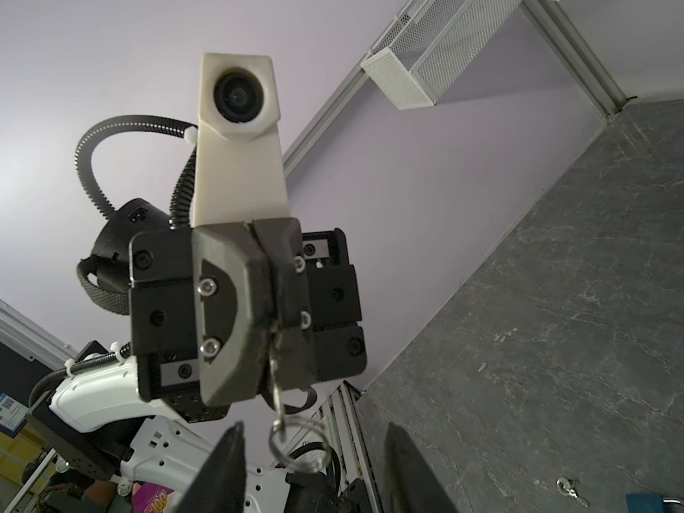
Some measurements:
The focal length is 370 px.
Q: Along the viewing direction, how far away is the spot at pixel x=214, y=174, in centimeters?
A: Approximately 16.1 cm.
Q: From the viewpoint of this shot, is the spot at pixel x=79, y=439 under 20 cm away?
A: Nope.
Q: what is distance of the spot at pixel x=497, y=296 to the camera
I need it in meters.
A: Approximately 0.620 m.
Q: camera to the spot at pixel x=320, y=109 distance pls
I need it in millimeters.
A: Approximately 619 mm.
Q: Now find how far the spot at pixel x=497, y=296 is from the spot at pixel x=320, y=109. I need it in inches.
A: Approximately 16.3 in.
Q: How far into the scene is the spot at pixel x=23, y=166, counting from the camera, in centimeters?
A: Approximately 59.0 cm.
